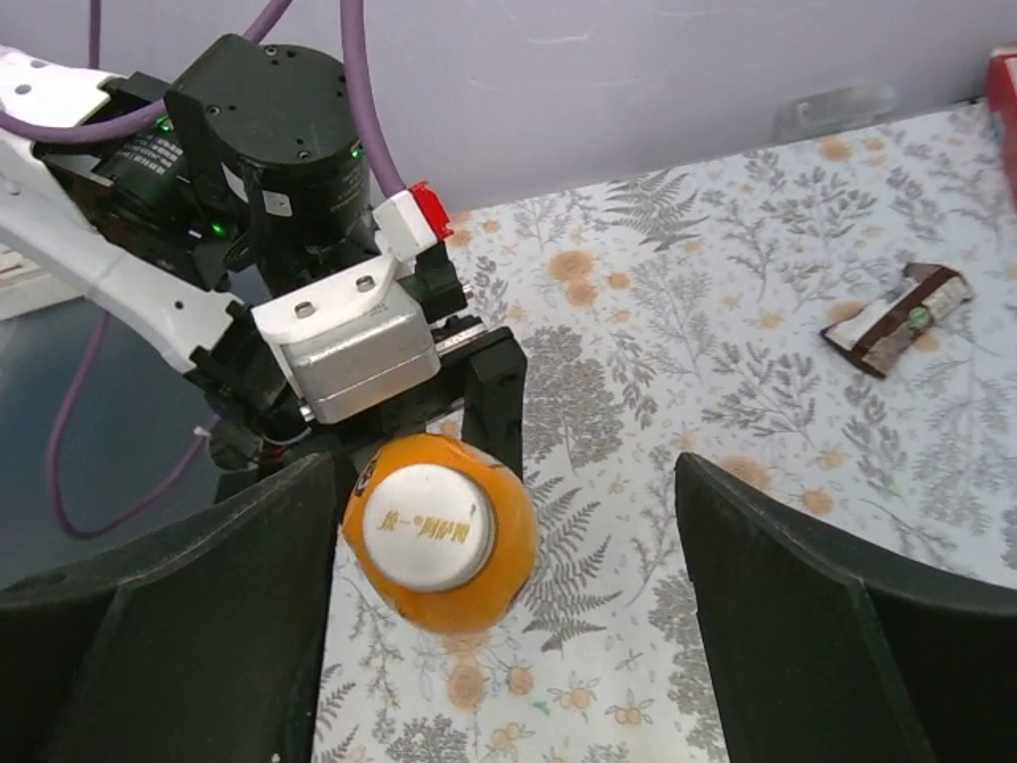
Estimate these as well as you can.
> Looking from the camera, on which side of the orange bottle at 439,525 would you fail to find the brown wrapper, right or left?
left
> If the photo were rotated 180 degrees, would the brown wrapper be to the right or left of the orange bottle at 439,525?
left
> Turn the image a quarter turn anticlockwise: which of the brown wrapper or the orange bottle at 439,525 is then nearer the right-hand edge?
the orange bottle
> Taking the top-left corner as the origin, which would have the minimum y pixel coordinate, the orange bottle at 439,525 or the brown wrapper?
the brown wrapper
